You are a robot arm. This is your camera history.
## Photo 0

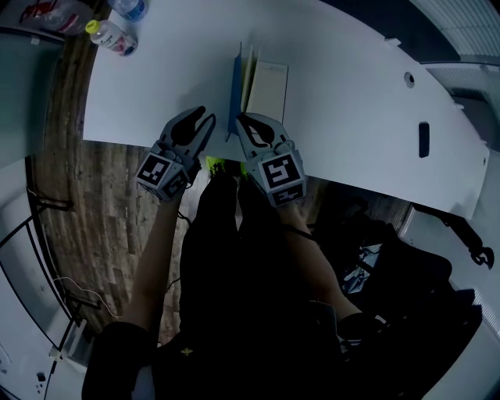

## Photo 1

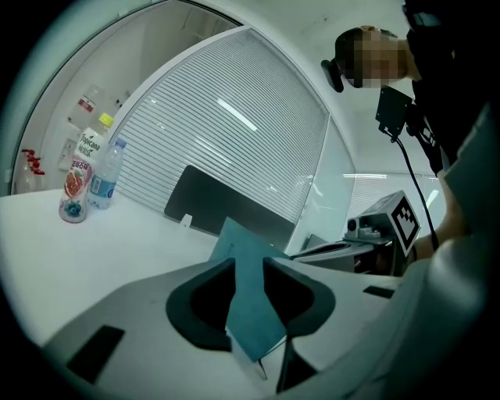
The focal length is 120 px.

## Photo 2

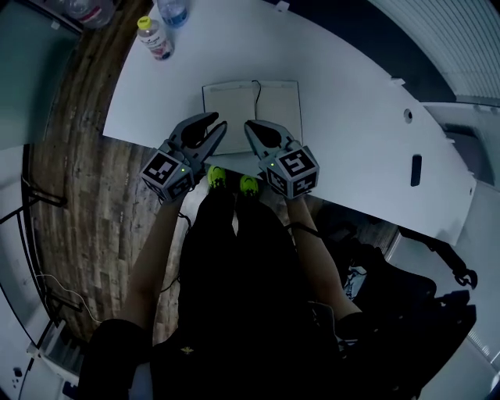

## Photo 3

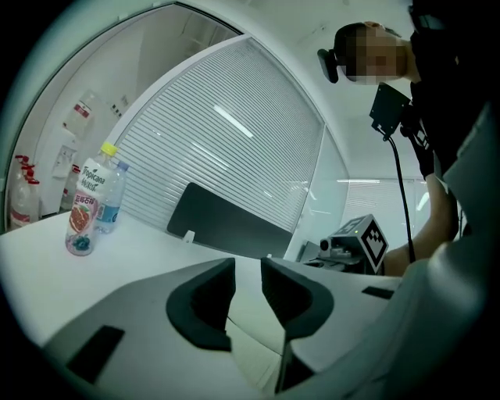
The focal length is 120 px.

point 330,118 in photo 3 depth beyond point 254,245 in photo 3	54 cm.
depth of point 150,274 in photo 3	34 cm.
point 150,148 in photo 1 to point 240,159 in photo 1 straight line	43 cm.
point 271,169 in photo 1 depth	71 cm.
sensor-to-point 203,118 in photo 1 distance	49 cm.
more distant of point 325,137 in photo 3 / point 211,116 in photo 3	Point 325,137 in photo 3.
